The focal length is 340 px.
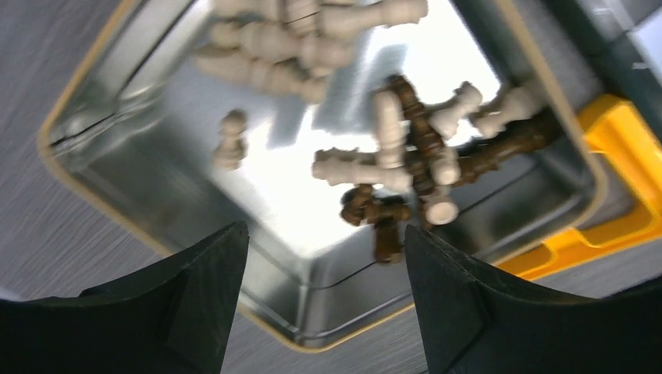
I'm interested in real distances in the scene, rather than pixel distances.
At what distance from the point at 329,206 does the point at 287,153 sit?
0.141 ft

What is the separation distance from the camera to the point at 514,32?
0.382 ft

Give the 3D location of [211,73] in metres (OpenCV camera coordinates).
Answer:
(-0.058, -0.055, 0.163)

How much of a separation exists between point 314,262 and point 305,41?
0.492ft

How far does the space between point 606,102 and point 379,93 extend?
0.112 metres

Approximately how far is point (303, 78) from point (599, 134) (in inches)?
5.99

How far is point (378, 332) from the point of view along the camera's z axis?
27.5 centimetres

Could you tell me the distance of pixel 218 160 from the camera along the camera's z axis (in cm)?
18.6

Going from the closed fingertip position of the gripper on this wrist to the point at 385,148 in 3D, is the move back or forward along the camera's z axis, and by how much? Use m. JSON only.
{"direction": "forward", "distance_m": 0.026}

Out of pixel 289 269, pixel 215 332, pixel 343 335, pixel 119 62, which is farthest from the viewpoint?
pixel 289 269

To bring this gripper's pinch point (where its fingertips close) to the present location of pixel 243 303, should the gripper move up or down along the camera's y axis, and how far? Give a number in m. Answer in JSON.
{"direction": "down", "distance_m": 0.048}

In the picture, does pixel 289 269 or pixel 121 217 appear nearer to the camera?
pixel 121 217

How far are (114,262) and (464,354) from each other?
266 mm

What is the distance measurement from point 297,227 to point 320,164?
2.22 inches

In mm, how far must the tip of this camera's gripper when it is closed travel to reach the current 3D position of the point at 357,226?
75

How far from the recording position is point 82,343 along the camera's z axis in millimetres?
54

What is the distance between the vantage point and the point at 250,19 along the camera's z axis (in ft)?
0.505

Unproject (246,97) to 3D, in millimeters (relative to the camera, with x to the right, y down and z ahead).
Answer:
(-46, -49, 184)

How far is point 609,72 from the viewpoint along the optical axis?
156mm

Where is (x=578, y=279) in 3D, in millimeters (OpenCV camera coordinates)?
(172, 64, 233)

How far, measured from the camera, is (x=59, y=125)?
0.147 m

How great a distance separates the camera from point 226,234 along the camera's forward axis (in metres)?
0.126

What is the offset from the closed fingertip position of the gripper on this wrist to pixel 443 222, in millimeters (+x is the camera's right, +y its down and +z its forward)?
(62, 0, 27)

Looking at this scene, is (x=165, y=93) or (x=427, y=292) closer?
(x=427, y=292)

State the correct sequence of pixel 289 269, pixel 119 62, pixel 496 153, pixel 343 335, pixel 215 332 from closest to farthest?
1. pixel 215 332
2. pixel 119 62
3. pixel 496 153
4. pixel 343 335
5. pixel 289 269

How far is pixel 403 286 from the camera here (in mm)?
197
